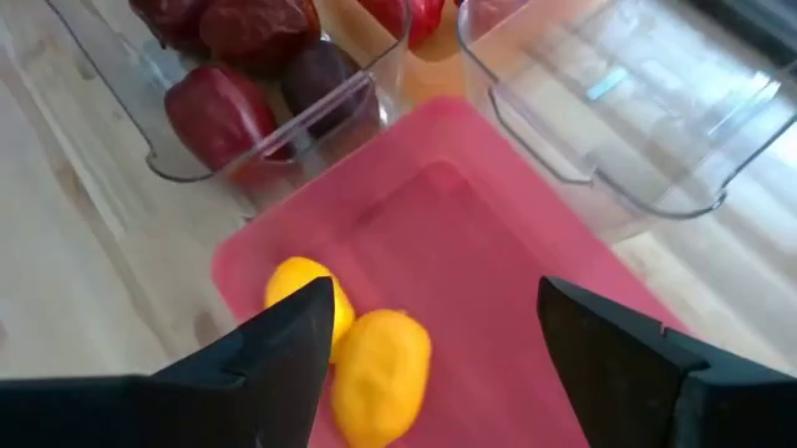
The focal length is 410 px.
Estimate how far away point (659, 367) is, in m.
0.064
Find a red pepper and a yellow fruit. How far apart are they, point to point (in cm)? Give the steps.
Red pepper: pixel (219, 113), depth ≈ 26.2 cm
Yellow fruit: pixel (386, 349), depth ≈ 22.9 cm
Gap in the image plane ≈ 18.1 cm
Depth gap = 26.2 - 22.9 = 3.3 cm
Total distance = sqrt(gap in the image plane^2 + depth gap^2) = sqrt(18.1^2 + 3.3^2) = 18.4 cm
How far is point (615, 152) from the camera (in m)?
0.311
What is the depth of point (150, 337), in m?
0.285
